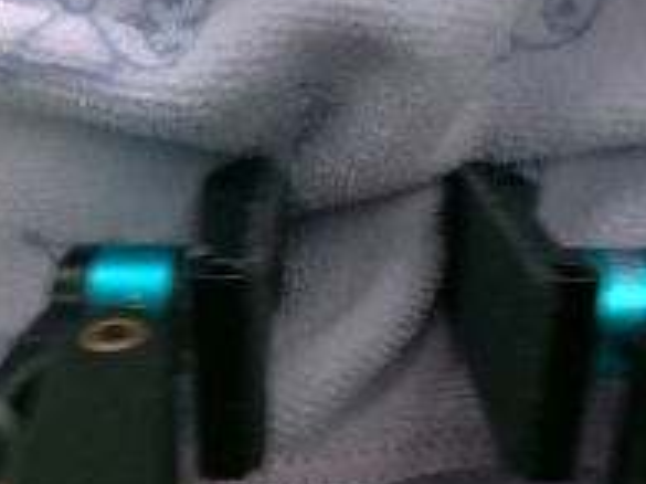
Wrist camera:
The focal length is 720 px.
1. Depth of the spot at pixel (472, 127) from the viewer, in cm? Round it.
around 10 cm
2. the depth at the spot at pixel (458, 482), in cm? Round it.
around 10 cm
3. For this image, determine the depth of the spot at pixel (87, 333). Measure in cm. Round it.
around 7 cm
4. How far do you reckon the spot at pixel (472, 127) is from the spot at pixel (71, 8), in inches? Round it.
around 2 in
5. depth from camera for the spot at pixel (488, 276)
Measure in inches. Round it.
around 3 in
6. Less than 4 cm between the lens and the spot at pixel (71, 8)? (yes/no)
no
